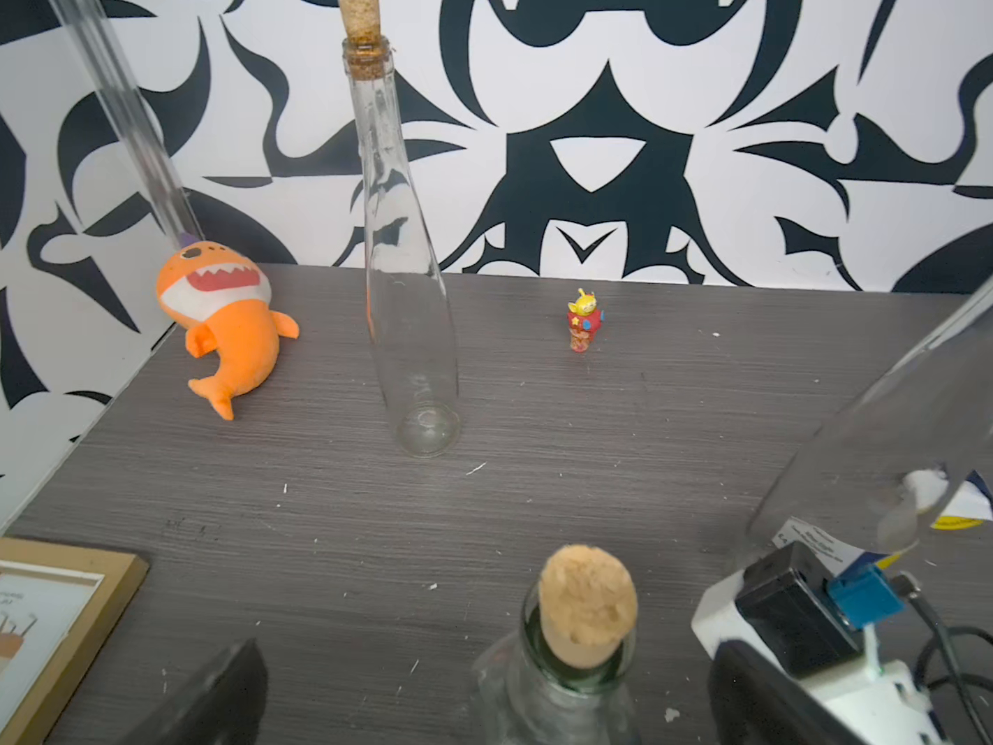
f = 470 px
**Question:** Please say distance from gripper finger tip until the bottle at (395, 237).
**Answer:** 29.3 centimeters.

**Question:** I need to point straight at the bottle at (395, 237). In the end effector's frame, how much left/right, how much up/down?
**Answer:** 5.7 centimeters left; 3.6 centimeters up.

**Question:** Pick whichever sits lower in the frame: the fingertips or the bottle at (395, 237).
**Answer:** The fingertips.

